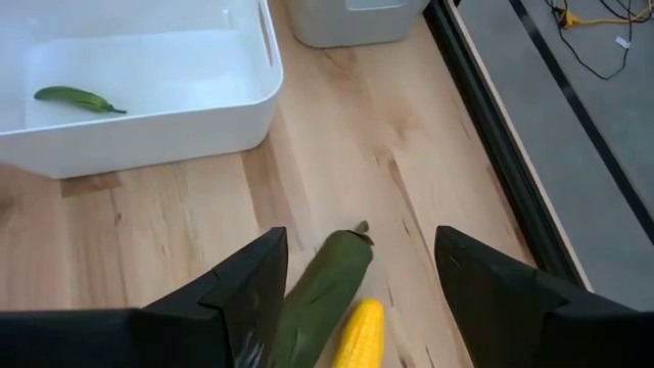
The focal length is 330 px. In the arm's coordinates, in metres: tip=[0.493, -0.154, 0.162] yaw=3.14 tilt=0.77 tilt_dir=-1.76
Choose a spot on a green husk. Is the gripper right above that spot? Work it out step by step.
Green husk: pixel (327, 291)
Spot straight below the gripper: (312, 285)
Error right in the picture ≈ 0.010 m
Error up in the picture ≈ -0.004 m
Picture right, in the arm's axes = (cos(yaw), sin(yaw)) = (cos(3.14), sin(3.14)) = (-1.000, 0.002)
Picture up, in the arm's axes = (-sin(yaw), cos(yaw)) = (-0.002, -1.000)
Move = error right * picture right + error up * picture up = 0.010 * (-1.000, 0.002) + (-0.004) * (-0.002, -1.000) = (-0.010, 0.004) m
New position = tip + move = (0.493, -0.154) + (-0.010, 0.004) = (0.483, -0.150) m
Length of the move = sqrt((-0.010)^2 + 0.004^2) = 0.011 m
Lined up (within 0.02 m)? 0.011 < 0.02, so yes
